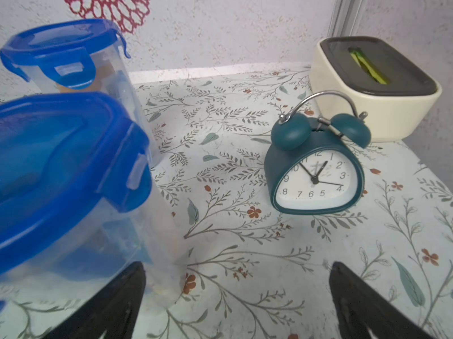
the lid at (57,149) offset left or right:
left by 8.7 centimeters
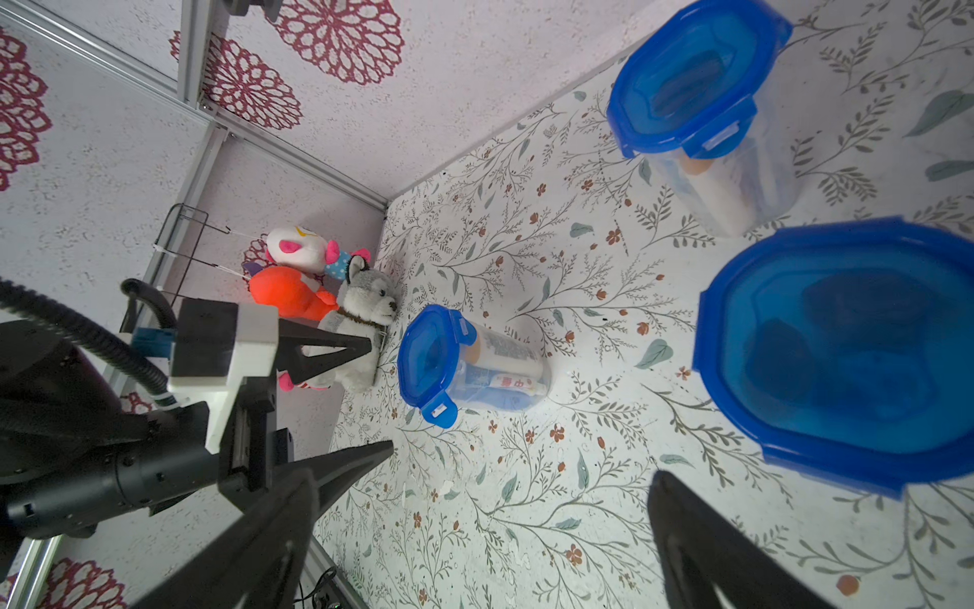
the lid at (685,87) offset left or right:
right by 12.3 centimeters
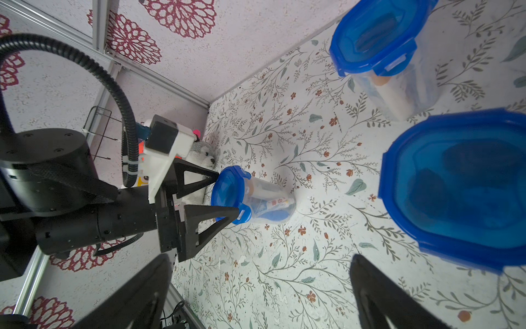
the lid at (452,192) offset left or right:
right by 12.7 centimeters
